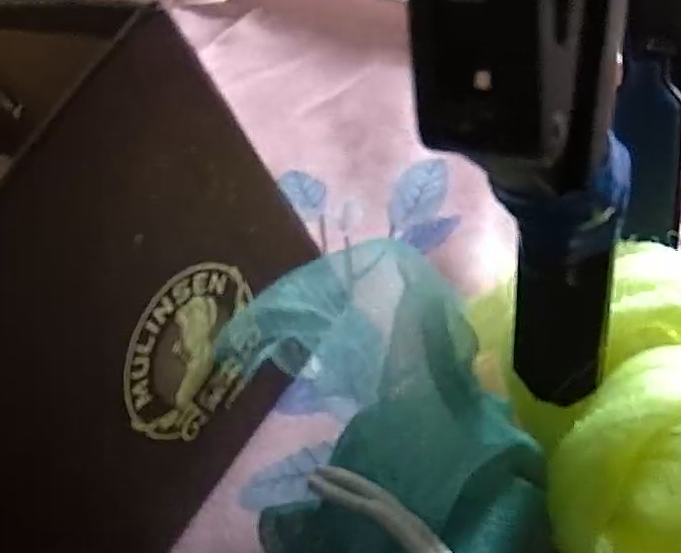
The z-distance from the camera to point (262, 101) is 11.7 in.
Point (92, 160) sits 5.2 in from the camera.
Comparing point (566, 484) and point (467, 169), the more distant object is point (467, 169).
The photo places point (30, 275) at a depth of 5.0 in.
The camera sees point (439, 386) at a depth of 5.4 in.
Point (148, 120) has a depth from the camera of 5.5 in.
